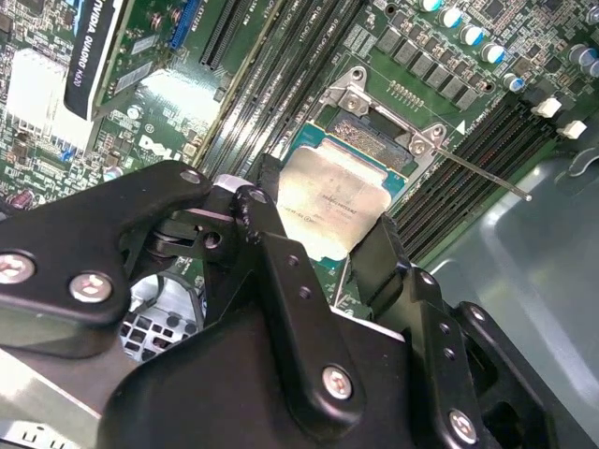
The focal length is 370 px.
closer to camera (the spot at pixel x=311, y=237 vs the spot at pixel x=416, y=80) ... spot at pixel x=311, y=237
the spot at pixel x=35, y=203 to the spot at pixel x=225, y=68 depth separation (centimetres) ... 5.2
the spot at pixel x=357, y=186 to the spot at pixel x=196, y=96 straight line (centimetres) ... 11.7
